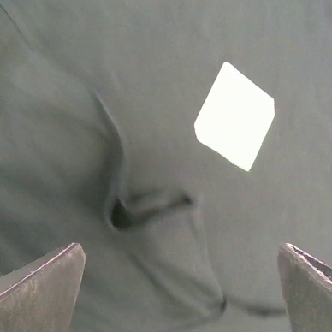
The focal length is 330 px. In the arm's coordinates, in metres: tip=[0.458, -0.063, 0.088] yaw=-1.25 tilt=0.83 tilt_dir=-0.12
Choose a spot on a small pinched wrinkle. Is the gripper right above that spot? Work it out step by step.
Small pinched wrinkle: pixel (145, 210)
Spot straight below the gripper: (134, 221)
Offset right in the picture: about 0.007 m
Offset up in the picture: about 0.006 m
Picture right, in the arm's axes = (cos(yaw), sin(yaw)) = (cos(-1.25), sin(-1.25)) = (0.315, -0.949)
Picture up, in the arm's axes = (-sin(yaw), cos(yaw)) = (0.949, 0.315)
Move = offset right * picture right + offset up * picture up = 0.007 * (0.315, -0.949) + 0.006 * (0.949, 0.315) = (0.008, -0.005) m
New position = tip + move = (0.458, -0.063) + (0.008, -0.005) = (0.466, -0.068) m
Length of the move = sqrt(0.008^2 + (-0.005)^2) = 0.009 m
Lined up (within 0.02 m)? 0.009 < 0.02, so yes
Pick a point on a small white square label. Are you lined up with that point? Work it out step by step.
Small white square label: pixel (233, 115)
Spot straight below the gripper: (134, 221)
Offset right in the picture: about 0.072 m
Offset up in the picture: about 0.070 m
Picture right, in the arm's axes = (cos(yaw), sin(yaw)) = (cos(-1.25), sin(-1.25)) = (0.315, -0.949)
Picture up, in the arm's axes = (-sin(yaw), cos(yaw)) = (0.949, 0.315)
Move = offset right * picture right + offset up * picture up = 0.072 * (0.315, -0.949) + 0.070 * (0.949, 0.315) = (0.089, -0.046) m
New position = tip + move = (0.458, -0.063) + (0.089, -0.046) = (0.547, -0.109) m
Length of the move = sqrt(0.089^2 + (-0.046)^2) = 0.100 m
Lined up (within 0.02 m)? 0.100 >= 0.02, so no
